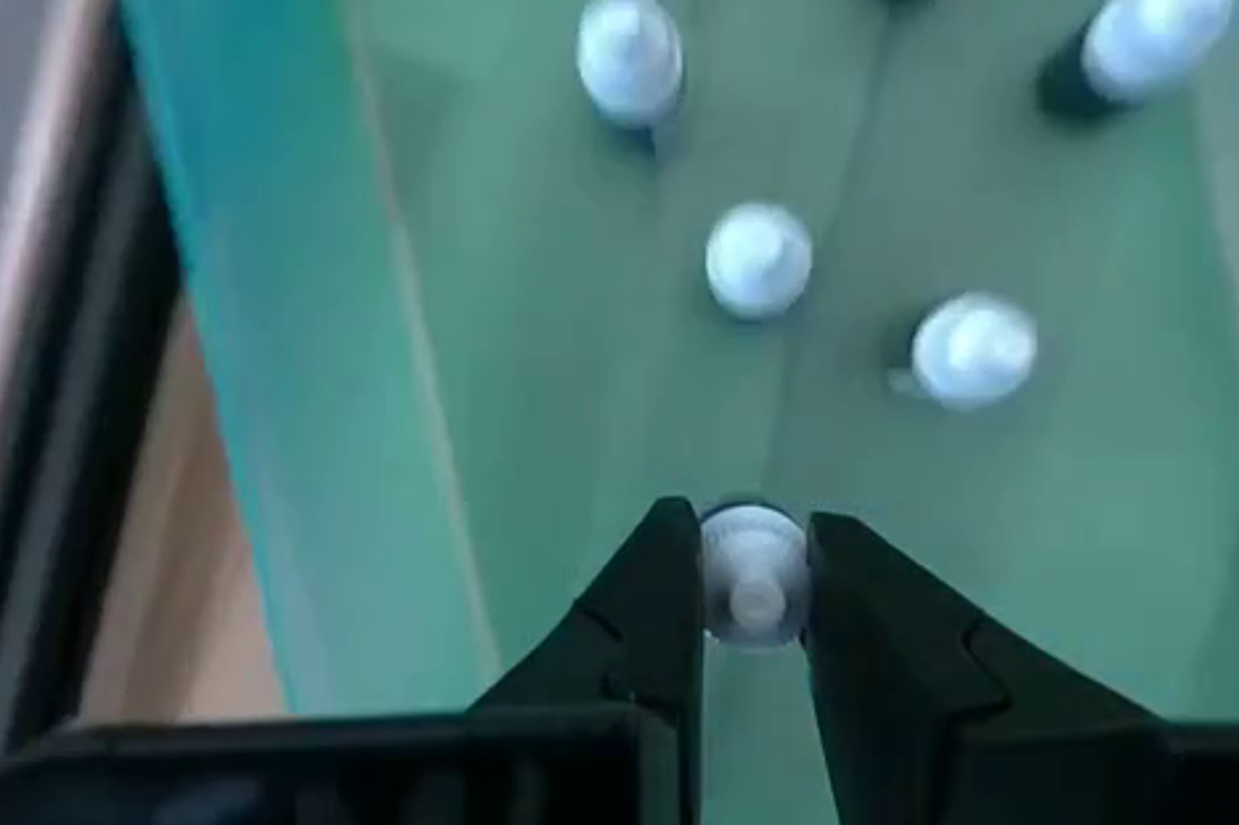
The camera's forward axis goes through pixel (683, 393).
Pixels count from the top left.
in camera coordinates (x forward, y left, z up), what is the position of the small white-capped bottle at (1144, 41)? use metres. (0.139, -0.075, 0.057)
